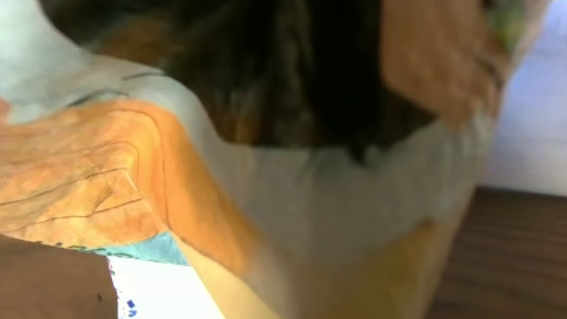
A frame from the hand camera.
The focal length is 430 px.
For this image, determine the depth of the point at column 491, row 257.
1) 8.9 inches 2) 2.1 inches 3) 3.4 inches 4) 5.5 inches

1

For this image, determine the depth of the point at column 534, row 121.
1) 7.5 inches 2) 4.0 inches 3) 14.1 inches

1

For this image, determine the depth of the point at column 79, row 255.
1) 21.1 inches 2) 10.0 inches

2

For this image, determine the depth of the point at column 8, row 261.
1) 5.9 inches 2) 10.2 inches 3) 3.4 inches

2

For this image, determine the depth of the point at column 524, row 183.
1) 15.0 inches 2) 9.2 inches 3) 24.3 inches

2

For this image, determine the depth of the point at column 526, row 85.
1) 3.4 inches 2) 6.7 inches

2

